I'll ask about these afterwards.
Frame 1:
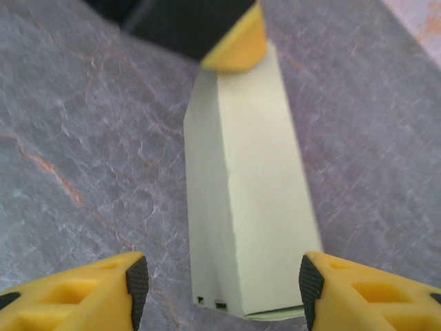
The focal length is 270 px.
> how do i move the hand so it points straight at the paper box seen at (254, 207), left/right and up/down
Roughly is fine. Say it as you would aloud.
Fourteen millimetres to the right, two millimetres up
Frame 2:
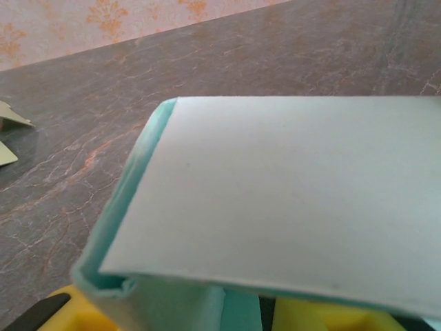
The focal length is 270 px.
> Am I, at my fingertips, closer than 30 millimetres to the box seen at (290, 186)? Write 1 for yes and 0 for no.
0
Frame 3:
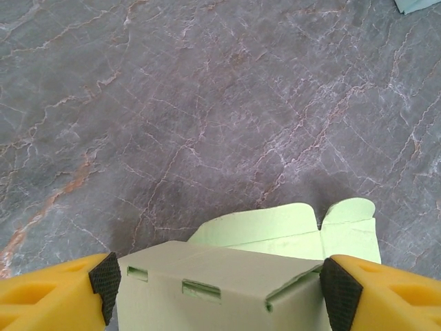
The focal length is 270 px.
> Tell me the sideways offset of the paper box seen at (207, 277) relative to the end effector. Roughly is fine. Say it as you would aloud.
Five millimetres to the left
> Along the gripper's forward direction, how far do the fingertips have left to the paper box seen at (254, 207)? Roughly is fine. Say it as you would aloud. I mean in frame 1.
Thirty-two millimetres
